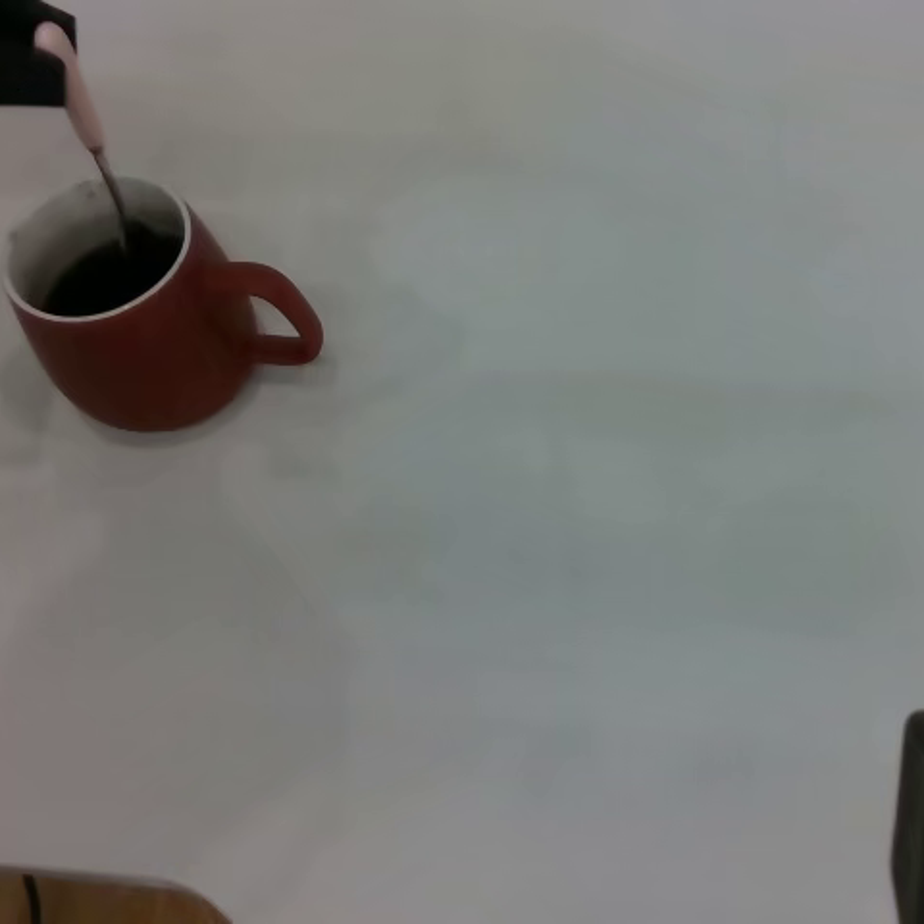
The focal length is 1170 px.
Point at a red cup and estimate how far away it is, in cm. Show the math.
Position in the image: (129, 357)
Endpoints: (89, 181), (218, 411)
Apparent size = √((218 − 89)² + (411 − 181)²) = 264 px
Physical size ≈ 11.8 cm
Depth = focal length × physical size ÷ apparent size = 1170 × 11.8 ÷ 264 = 52.3 cm
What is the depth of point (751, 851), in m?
0.472
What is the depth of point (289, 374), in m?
0.589
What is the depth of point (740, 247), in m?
0.631
